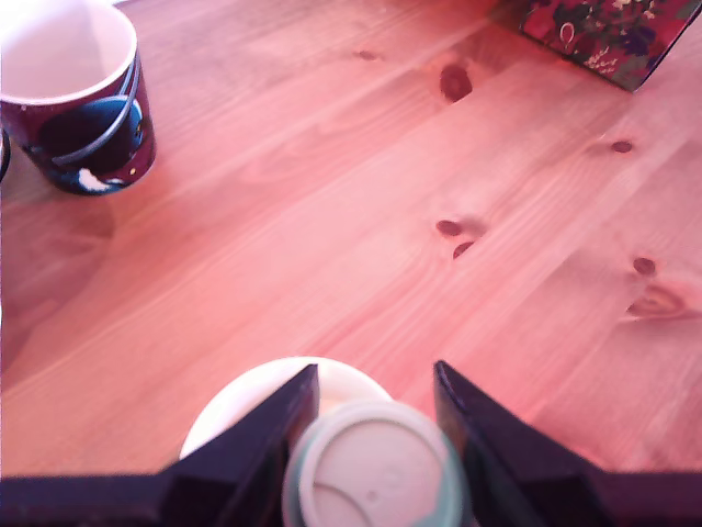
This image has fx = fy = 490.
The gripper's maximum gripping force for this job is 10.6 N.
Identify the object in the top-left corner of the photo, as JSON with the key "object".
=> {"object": "dark patterned cup"}
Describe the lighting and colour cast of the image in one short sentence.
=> The image is brightly lit with a strong pinkish cast.
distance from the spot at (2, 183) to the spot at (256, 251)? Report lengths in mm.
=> 157
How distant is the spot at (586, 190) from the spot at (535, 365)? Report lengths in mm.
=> 145
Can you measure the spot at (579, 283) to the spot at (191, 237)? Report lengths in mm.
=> 240
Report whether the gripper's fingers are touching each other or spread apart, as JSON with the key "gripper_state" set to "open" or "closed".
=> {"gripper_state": "open"}
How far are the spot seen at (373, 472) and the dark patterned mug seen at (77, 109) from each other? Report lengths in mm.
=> 233
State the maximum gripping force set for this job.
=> 10.6 N
